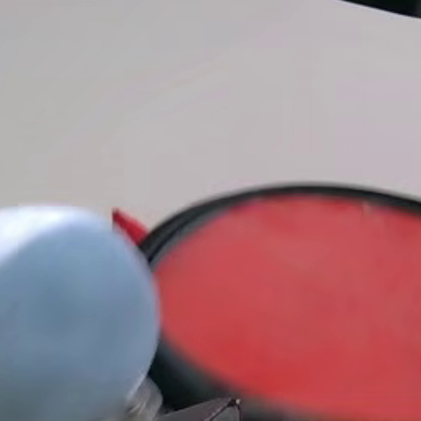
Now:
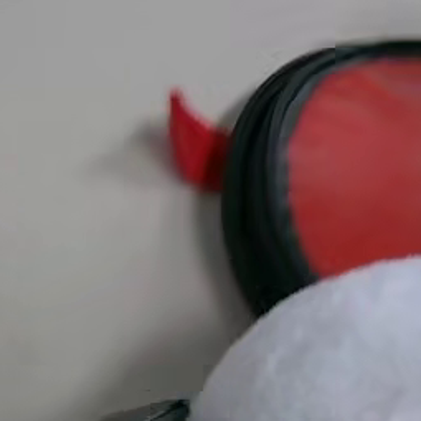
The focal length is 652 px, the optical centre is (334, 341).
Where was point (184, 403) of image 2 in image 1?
on the gripper
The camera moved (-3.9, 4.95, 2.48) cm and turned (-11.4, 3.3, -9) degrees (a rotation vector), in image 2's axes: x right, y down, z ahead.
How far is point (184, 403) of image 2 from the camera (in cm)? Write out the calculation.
In image 1: it moves with the camera, so can't triangulate
Depth by eye ≈ 9.6 cm
